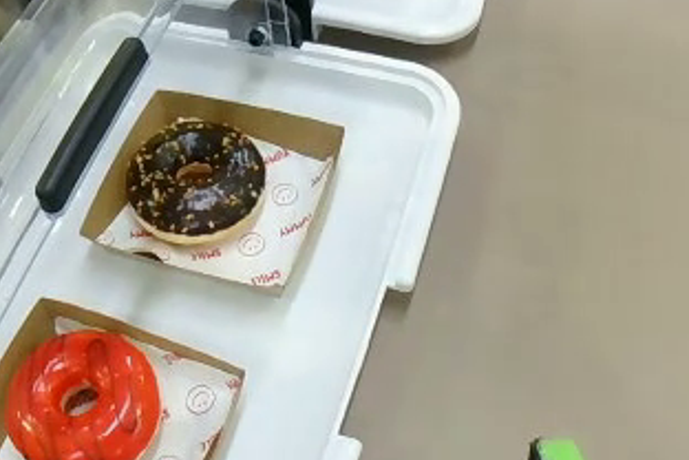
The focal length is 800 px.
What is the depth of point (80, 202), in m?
0.551
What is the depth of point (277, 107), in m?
0.575
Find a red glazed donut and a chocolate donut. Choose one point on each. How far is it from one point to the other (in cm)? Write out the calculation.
Red glazed donut: pixel (93, 441), depth ≈ 43.1 cm
Chocolate donut: pixel (197, 178), depth ≈ 52.6 cm
Difference across the image ≈ 16.2 cm
Depth difference = 52.6 - 43.1 = 9.5 cm
Total distance = sqrt(difference across the image^2 + depth difference^2) = sqrt(16.2^2 + 9.5^2) = 18.8 cm
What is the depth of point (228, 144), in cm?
53.8
